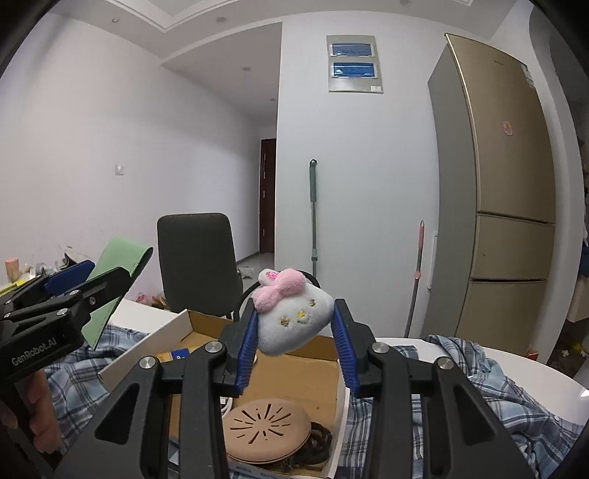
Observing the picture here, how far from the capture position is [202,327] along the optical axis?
31.0cm

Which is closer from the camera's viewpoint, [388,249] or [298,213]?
[388,249]

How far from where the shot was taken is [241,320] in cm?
9.4

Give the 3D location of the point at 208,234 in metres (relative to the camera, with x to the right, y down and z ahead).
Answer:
(-0.367, -0.052, 0.937)

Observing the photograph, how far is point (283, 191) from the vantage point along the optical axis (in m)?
1.299

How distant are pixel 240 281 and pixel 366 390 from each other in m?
1.200

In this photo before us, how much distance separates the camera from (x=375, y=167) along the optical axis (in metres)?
1.141

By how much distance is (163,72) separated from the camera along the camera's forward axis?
1.461 m

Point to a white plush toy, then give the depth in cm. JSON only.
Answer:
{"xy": [291, 317], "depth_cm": 10.1}

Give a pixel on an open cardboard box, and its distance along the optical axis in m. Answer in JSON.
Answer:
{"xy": [317, 372], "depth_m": 0.249}

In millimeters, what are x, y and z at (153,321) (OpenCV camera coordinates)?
(-268, 144, 356)

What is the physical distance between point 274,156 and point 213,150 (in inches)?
59.41

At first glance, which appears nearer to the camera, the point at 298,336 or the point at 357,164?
the point at 298,336

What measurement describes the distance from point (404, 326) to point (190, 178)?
246.2cm

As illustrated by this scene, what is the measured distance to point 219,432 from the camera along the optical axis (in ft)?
0.147

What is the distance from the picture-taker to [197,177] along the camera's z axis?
2396 millimetres

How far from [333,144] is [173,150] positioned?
1683 mm

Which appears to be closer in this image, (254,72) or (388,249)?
(388,249)

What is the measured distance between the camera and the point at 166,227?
87.6 cm
